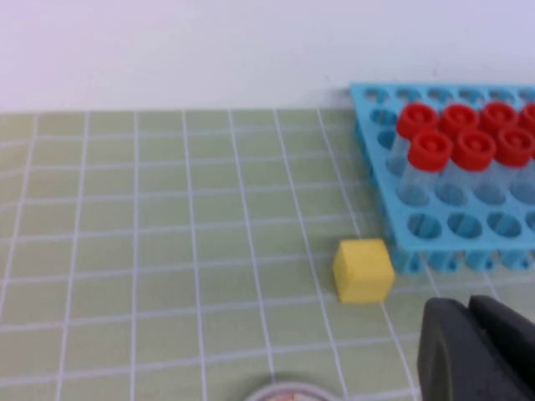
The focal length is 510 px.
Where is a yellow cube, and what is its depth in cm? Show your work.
Position in the image: (364, 269)
Edges: (362, 238), (365, 303)
Size in the image = √((365 - 362)² + (303 - 238)²) = 65 px
Physical size ≈ 5.3 cm
Distance from the camera = focal length · physical size / size in the image = 510 · 5.3 / 65 = 41.6 cm
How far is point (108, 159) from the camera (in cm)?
52.6
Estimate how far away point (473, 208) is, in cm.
43.6
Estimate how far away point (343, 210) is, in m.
0.499
